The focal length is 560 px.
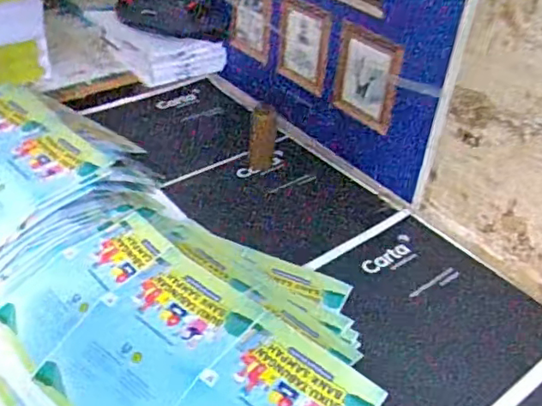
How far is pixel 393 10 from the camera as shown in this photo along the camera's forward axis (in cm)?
82.4

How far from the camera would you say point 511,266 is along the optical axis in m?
0.774

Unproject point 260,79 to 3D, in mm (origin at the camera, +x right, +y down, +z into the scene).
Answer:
(-21, -240, 1088)

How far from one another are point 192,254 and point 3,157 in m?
0.304

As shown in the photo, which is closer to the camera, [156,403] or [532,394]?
[156,403]

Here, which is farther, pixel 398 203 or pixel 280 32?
pixel 280 32

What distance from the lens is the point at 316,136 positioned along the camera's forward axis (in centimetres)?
99.2

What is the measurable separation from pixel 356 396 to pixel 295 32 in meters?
0.641

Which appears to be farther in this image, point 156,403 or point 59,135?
point 59,135

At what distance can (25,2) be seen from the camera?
101.6 cm

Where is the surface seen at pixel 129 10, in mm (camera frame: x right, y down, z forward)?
(-306, -418, 1216)

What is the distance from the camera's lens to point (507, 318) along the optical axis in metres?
0.707

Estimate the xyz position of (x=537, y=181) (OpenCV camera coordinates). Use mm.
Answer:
(331, -27, 704)

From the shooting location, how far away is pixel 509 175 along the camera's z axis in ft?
2.402

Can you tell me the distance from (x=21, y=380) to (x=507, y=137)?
2.093 ft

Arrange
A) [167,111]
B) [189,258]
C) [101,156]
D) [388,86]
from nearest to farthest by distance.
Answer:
[189,258] → [101,156] → [388,86] → [167,111]

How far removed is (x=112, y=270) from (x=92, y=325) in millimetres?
75

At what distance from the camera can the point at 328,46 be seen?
3.039ft

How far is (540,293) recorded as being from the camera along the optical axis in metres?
0.751

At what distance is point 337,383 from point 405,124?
0.437 metres

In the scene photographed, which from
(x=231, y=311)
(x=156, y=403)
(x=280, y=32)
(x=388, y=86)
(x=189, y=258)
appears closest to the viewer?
(x=156, y=403)

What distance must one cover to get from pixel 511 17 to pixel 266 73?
50.6 centimetres

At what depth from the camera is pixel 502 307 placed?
721 millimetres
